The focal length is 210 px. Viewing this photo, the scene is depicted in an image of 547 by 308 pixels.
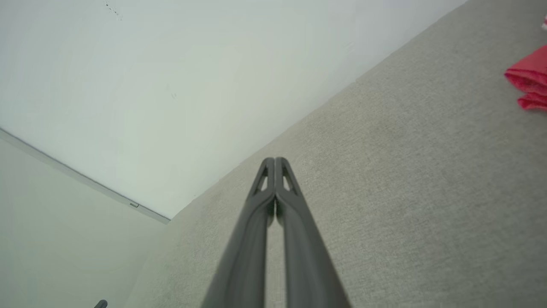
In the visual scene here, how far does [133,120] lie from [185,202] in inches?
17.36

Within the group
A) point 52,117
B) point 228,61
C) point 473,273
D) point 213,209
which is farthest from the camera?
point 52,117

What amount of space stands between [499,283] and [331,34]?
22.39 inches

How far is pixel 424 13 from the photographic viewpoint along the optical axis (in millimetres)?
494

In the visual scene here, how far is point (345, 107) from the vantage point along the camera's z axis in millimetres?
371

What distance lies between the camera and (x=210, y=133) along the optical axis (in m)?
0.743

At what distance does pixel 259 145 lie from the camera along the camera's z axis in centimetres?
75.6

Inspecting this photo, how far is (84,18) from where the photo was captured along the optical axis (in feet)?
1.794

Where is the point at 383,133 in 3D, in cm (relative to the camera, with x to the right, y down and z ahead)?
(14.0, -2.3, 26.4)

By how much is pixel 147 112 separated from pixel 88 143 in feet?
1.104

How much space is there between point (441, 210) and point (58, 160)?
127.4cm

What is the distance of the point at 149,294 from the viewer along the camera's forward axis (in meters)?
0.456

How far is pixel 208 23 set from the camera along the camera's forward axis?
1.789ft

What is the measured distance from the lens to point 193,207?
642mm

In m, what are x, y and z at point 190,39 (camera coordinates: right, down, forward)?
(-0.225, -0.307, 0.570)

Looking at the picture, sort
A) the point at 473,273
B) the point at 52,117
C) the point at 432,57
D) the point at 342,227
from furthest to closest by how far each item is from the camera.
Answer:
the point at 52,117 > the point at 432,57 > the point at 342,227 > the point at 473,273

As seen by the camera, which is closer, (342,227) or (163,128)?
(342,227)

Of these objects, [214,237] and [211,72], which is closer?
[214,237]

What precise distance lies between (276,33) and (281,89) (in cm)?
15.0

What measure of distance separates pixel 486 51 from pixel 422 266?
25.8 cm

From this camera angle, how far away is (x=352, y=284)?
185mm

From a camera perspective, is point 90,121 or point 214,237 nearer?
point 214,237

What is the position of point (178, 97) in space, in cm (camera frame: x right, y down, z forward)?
(-30.4, -17.4, 67.3)
